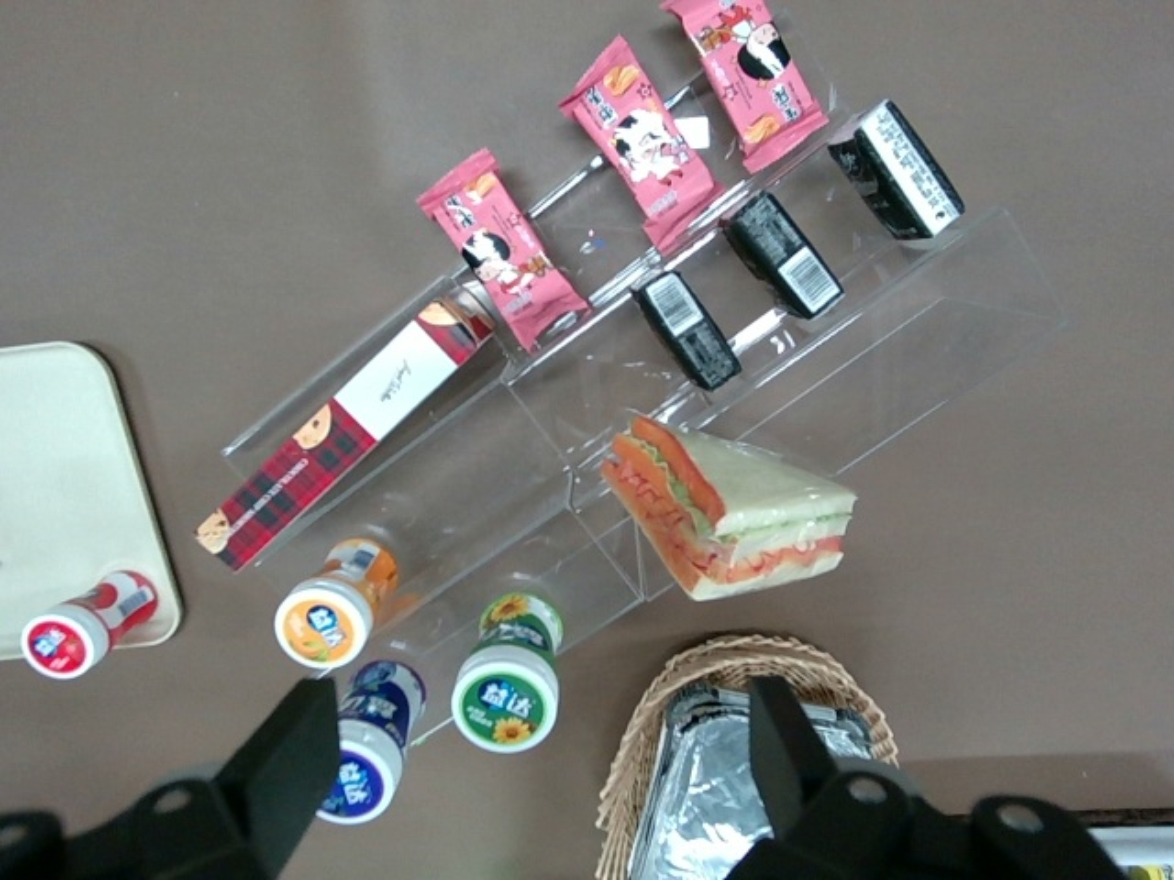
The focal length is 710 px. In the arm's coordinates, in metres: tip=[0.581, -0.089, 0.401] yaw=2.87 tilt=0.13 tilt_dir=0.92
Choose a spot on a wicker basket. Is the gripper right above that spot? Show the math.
Wicker basket: pixel (727, 660)
Going straight down, the gripper lands at: (609, 381)
Offset right in the picture ≈ 0.089 m
Offset up in the picture ≈ -0.209 m
Picture right, in the arm's axes = (cos(yaw), sin(yaw)) = (cos(2.87), sin(2.87)) = (-0.963, 0.268)
Picture up, in the arm's axes = (-sin(yaw), cos(yaw)) = (-0.268, -0.963)
Move = offset right · picture right + offset up · picture up = 0.089 · (-0.963, 0.268) + (-0.209) · (-0.268, -0.963) = (-0.030, 0.225) m
New position = tip + move = (0.581, -0.089) + (-0.030, 0.225) = (0.551, 0.136) m
Distance to move = √((-0.030)² + 0.225²) = 0.227 m
Lined up (within 0.02 m)? 0.227 ≥ 0.02, so no
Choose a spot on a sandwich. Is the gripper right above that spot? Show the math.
Sandwich: pixel (736, 521)
Going straight down, the gripper lands at: (609, 381)
Offset right in the picture ≈ 0.063 m
Offset up in the picture ≈ -0.021 m
Picture right, in the arm's axes = (cos(yaw), sin(yaw)) = (cos(2.87), sin(2.87)) = (-0.963, 0.268)
Picture up, in the arm's axes = (-sin(yaw), cos(yaw)) = (-0.268, -0.963)
Move = offset right · picture right + offset up · picture up = 0.063 · (-0.963, 0.268) + (-0.021) · (-0.268, -0.963) = (-0.055, 0.037) m
New position = tip + move = (0.581, -0.089) + (-0.055, 0.037) = (0.526, -0.052) m
Distance to move = √((-0.055)² + 0.037²) = 0.066 m
Lined up (within 0.02 m)? 0.066 ≥ 0.02, so no
